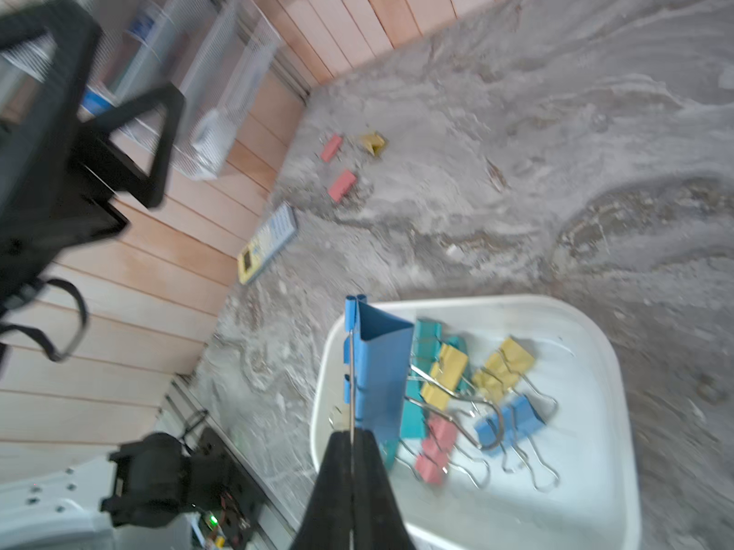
point (494, 504) depth: 10.1 inches.
greater camera distance (point (443, 460), point (542, 145)): Point (542, 145).
point (438, 327) observed depth: 12.2 inches.
point (165, 495) distance from lens: 13.7 inches.
camera-to-point (228, 447) distance: 19.2 inches.
estimated depth of point (505, 458): 10.4 inches.
